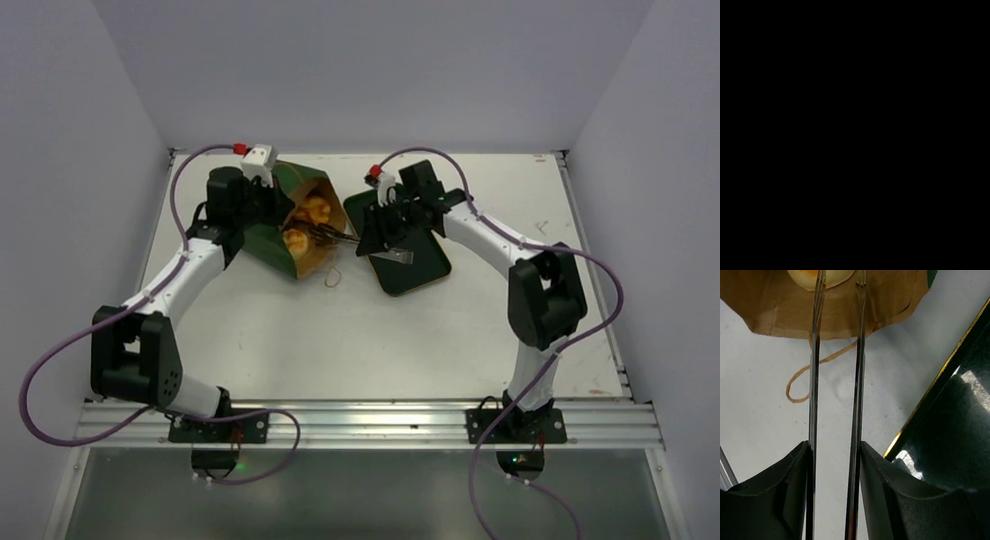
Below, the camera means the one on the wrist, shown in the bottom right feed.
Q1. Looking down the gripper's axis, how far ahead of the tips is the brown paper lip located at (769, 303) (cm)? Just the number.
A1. 15.2

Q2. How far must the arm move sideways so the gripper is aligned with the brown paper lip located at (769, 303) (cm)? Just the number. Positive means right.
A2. -6.9

